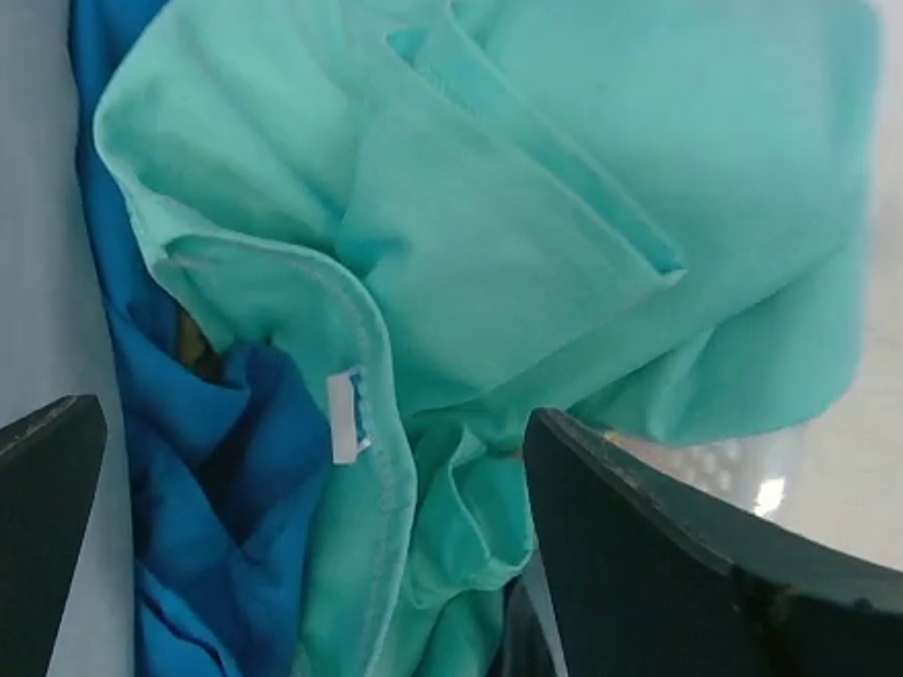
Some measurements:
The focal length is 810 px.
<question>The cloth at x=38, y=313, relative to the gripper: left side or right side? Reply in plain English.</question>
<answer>Left, as far as I can tell.</answer>
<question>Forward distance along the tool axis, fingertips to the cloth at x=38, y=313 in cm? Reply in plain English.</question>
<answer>Around 5.0 centimetres to go.</answer>
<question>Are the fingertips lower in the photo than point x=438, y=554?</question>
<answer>No.</answer>
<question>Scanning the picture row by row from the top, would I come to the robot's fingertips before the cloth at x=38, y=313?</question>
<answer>No.</answer>
